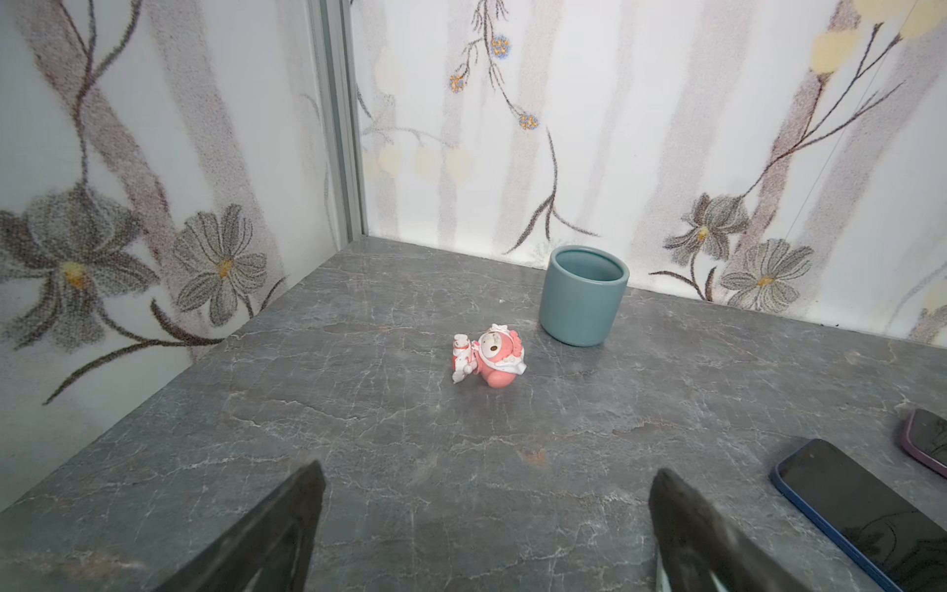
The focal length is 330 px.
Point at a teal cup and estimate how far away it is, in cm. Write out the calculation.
Location: (570, 294)
Edge pixels: (568, 343), (594, 248)
Apparent span = √((594 − 568)² + (343 − 248)²) = 98 px
Actual span ≈ 9.8 cm
Depth = focal length × actual span ÷ apparent span = 330 × 9.8 ÷ 98 = 33.0 cm
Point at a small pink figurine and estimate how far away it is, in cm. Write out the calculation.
Location: (491, 356)
Edge pixels: (453, 355), (523, 356)
Apparent span = √((523 − 453)² + (356 − 355)²) = 70 px
Actual span ≈ 5.6 cm
Depth = focal length × actual span ÷ apparent span = 330 × 5.6 ÷ 70 = 26.4 cm
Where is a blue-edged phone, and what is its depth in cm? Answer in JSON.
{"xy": [876, 531], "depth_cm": 20.8}
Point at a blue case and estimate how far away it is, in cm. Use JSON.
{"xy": [781, 484], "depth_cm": 23.0}
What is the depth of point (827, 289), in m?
0.448
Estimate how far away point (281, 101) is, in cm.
36.5
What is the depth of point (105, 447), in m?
0.209
